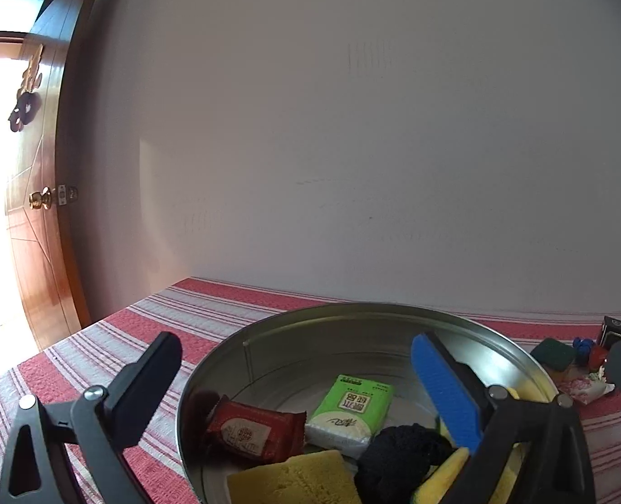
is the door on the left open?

Yes, the door is open.

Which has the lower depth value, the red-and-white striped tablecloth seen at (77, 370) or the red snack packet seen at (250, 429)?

the red snack packet

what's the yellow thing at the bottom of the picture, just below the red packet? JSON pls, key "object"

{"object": "sponge"}

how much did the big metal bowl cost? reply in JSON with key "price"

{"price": "can't tell from the photo"}

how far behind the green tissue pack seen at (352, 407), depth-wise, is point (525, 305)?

around 7.3 in

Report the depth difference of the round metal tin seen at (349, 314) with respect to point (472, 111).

around -1.8 in

